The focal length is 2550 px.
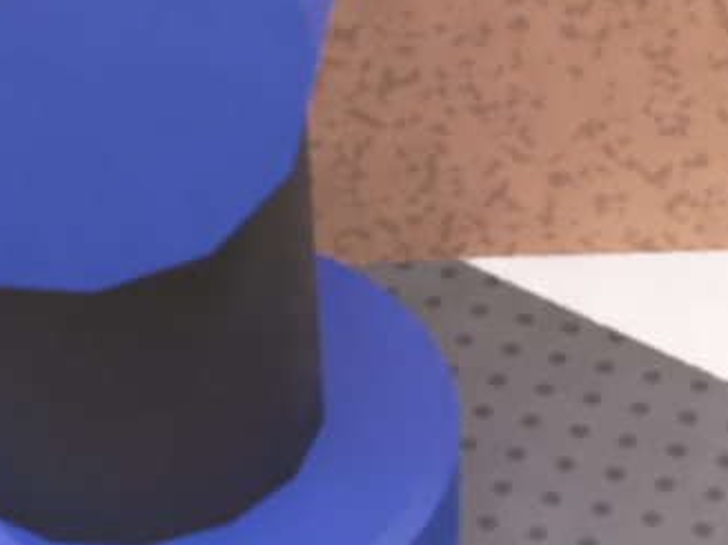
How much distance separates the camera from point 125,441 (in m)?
0.504

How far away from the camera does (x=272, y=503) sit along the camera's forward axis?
532mm

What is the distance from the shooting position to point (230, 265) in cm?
48.9

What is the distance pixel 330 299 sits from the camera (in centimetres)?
58.3

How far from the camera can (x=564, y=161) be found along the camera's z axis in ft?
2.061
